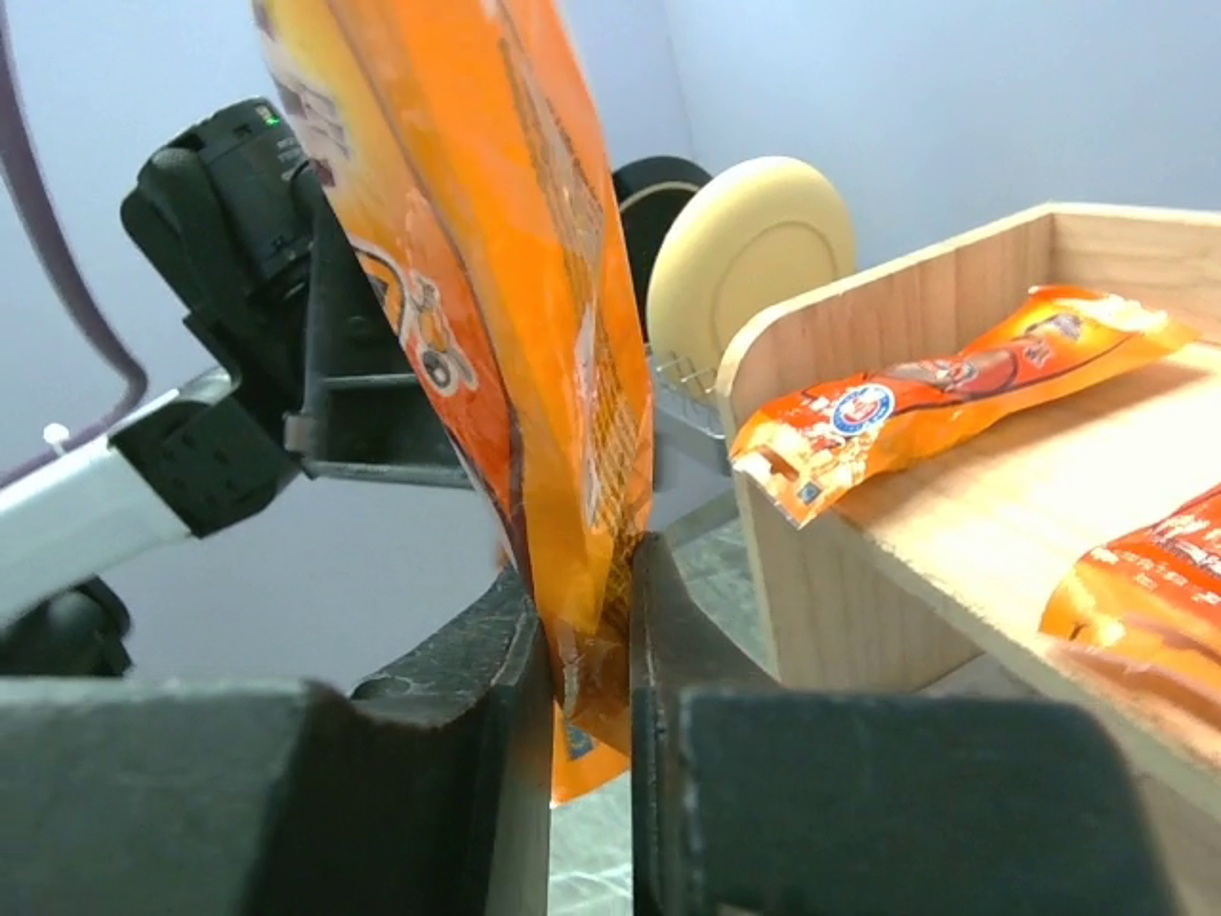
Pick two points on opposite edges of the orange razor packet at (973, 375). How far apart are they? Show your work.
Actual size: about 17.7 cm
Endpoints: (754, 479), (1132, 302)
Size in pixels = sqrt((1132 - 754)^2 + (479 - 302)^2) = 417 px
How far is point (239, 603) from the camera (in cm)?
80.4
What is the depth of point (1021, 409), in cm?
30.6
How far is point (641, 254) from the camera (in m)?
0.687
